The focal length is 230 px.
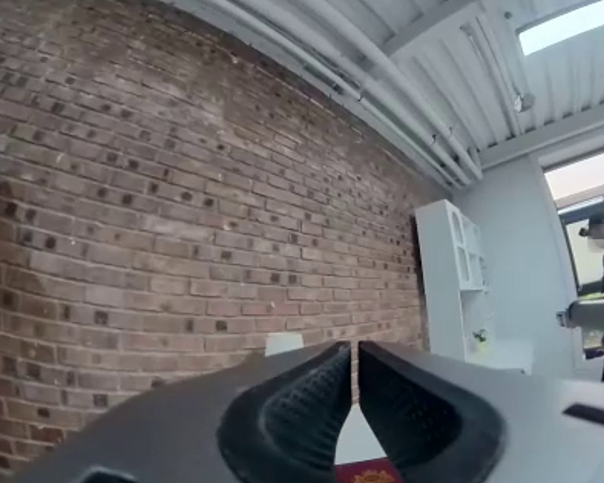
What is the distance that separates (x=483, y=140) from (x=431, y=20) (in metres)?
1.66

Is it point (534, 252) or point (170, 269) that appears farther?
point (534, 252)

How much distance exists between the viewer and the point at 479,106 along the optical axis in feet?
5.05

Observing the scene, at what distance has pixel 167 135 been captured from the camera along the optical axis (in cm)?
76.5

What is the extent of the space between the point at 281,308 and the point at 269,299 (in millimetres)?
62

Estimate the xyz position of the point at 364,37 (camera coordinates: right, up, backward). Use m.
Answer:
(0.282, 1.093, -0.935)

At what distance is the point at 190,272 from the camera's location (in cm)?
74.1

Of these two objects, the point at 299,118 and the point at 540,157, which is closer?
the point at 299,118

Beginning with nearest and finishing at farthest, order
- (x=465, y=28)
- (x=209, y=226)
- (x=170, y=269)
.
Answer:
(x=170, y=269) → (x=209, y=226) → (x=465, y=28)

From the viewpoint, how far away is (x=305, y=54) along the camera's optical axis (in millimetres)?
1064

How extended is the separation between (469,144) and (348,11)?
1953 millimetres

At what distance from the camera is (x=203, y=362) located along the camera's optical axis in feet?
2.27

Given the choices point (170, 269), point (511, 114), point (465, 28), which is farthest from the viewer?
point (511, 114)

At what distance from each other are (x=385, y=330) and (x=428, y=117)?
1.53 m

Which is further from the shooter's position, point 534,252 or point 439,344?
point 534,252

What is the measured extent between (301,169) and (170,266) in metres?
0.71

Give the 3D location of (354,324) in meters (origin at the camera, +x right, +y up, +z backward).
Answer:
(0.249, -0.412, -1.083)

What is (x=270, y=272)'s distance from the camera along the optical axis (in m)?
0.91

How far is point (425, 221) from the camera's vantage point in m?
1.49

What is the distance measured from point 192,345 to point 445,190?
2774 mm

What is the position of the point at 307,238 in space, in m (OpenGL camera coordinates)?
(0.023, 0.013, -1.038)

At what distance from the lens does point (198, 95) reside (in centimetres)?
85.7

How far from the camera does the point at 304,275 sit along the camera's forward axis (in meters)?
0.99
